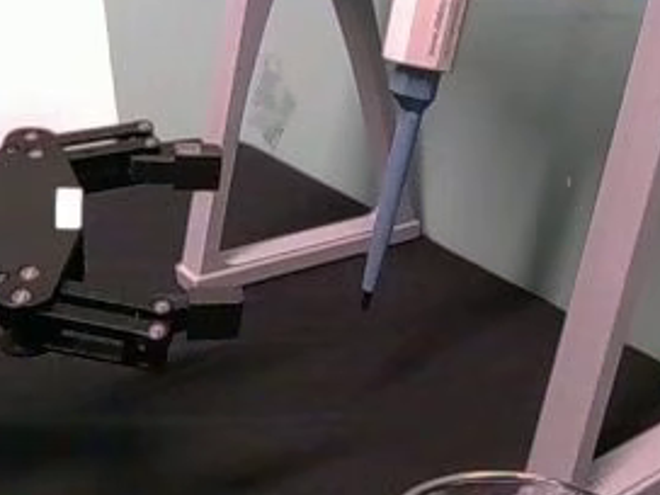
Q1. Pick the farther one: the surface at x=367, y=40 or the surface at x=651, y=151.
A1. the surface at x=367, y=40

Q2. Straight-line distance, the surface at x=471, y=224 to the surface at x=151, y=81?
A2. 506 mm

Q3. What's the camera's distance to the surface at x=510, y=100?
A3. 549 mm

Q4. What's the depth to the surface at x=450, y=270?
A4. 593 mm

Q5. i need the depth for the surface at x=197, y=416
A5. 450 mm

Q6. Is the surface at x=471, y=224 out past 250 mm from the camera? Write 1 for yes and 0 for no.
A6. 1

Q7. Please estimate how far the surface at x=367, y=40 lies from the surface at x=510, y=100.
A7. 94 mm

